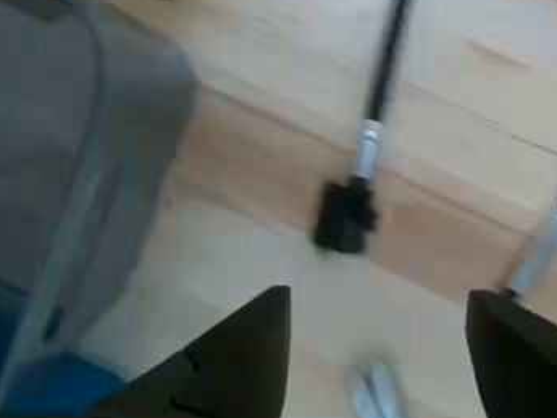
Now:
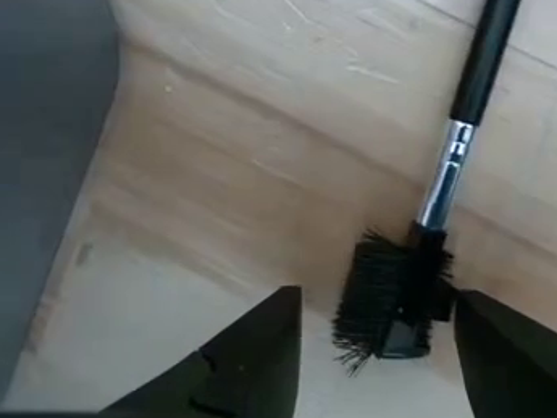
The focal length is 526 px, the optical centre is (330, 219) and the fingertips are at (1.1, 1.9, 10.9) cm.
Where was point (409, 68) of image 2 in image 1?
[343, 92]
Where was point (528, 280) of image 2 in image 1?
[418, 205]
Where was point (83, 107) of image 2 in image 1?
[172, 121]
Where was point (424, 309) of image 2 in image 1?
[360, 224]
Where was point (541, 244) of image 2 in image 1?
[423, 185]
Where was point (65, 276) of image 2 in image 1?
[157, 221]
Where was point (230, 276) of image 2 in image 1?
[252, 212]
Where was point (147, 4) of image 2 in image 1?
[207, 65]
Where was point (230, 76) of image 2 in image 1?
[250, 101]
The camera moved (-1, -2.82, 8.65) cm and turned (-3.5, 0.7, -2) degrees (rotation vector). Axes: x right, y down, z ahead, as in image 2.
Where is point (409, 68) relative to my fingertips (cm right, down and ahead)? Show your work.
In image 1: (343, 92)
Lens distortion: small
Without the rotation = (343, 92) rotated by (3.5, -0.7, 2) degrees = (342, 58)
Disparity in x = 342 − 409 = -67 px
Pixels from centre = 342 − 330 = 12 px
Depth = (focal length × move right − pixels from centre × move ahead) ÷ disparity = (526 × (-1) − 12 × 8.65) ÷ (-67) = (-526 − 103.8) ÷ (-67) = -629.8 ÷ (-67) = 9.4 cm
Right of the camera = (x − centre x) × depth ÷ focal length = (409 − 330) × 9.4 ÷ 526 = 1.4 cm
Down from the camera = (y − centre y) × depth ÷ focal length = (68 − 219) × 9.4 ÷ 526 = -2.7 cm
From the fingertips = (right, down, depth) − fingertips = (1.4, -2.7, 9.4) − (1.1, 1.9, 10.9) = (0.3, -4.6, -1.5) cm
If I closed now, would that point be between the fingertips? no
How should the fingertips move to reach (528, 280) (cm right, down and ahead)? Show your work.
In image 1: (418, 205)
Lens distortion: small
Without the rotation = (418, 205) rotated by (3.5, -0.7, 2) degrees = (413, 176)
Disparity in x = 413 − 528 = -115 px
Pixels from centre = 413 − 330 = 83 px
Depth = (focal length × move right − pixels from centre × move ahead) ÷ disparity = (526 × (-1) − 83 × 8.65) ÷ (-115) = (-526 − 717.95) ÷ (-115) = -1243.95 ÷ (-115) = 10.8 cm
Right of the camera = (x − centre x) × depth ÷ focal length = (528 − 330) × 10.8 ÷ 526 = 4.1 cm
Down from the camera = (y − centre y) × depth ÷ focal length = (280 − 219) × 10.8 ÷ 526 = 1.3 cm
From the fingertips = (right, down, depth) − fingertips = (4.1, 1.3, 10.8) − (1.1, 1.9, 10.9) = (3.0, -0.6, -0.1) cm
If I closed now, would that point be between the fingertips? maybe
